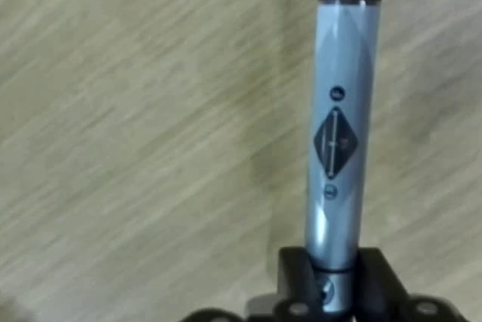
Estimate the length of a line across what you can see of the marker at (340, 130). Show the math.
Real size ~ 1.5 cm
Edge pixels: (310, 128), (368, 133)
Size in the image = sqrt((368 - 310)**2 + (133 - 128)**2) = 58 px
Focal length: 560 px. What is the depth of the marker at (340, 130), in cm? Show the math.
Depth = focal length * real size / size in the image = 560 * 1.5 / 58 = 14.5 cm
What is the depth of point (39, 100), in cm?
19.0
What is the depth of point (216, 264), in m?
0.217
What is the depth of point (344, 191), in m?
0.149
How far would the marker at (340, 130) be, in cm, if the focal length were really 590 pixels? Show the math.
Depth = focal length * real size / size in the image = 590 * 1.5 / 58 = 15.3 cm
